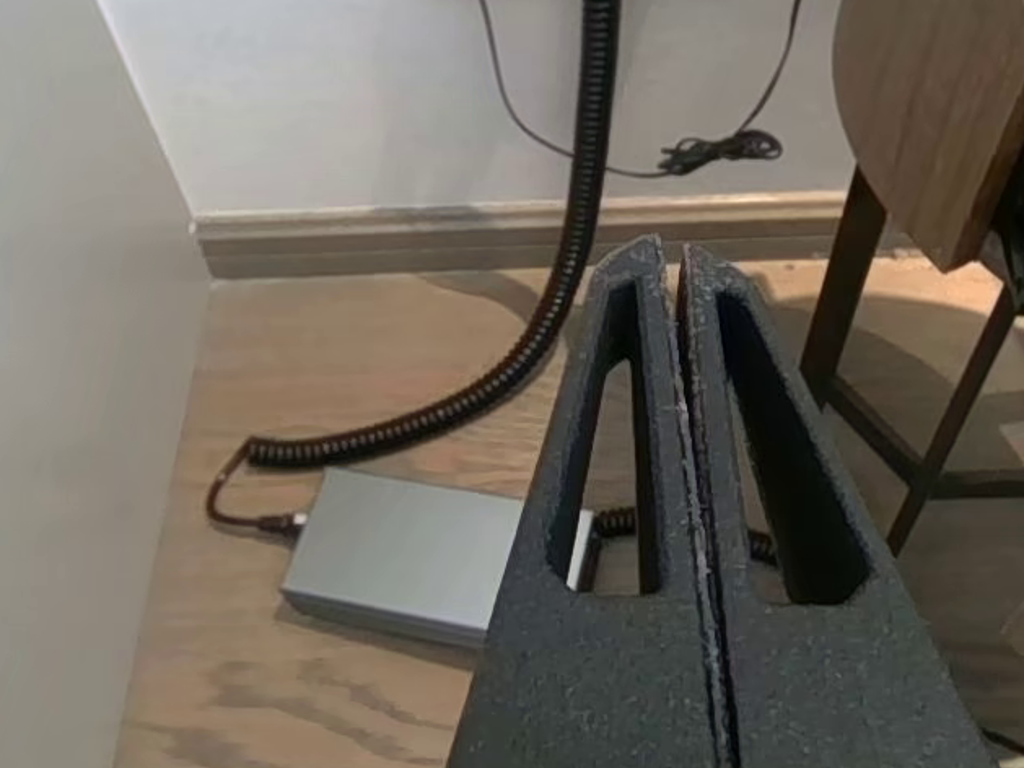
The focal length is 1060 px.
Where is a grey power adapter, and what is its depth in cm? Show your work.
Pixel: (412, 560)
Endpoints: (384, 630), (414, 482)
Span in pixels = sqrt((414 - 384)**2 + (630 - 482)**2) = 151 px
Real span ~ 10.2 cm
Depth = focal length * real span / span in pixels = 1060 * 10.2 / 151 = 71.6 cm
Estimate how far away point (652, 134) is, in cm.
84.6
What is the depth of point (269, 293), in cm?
93.3
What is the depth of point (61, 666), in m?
0.635
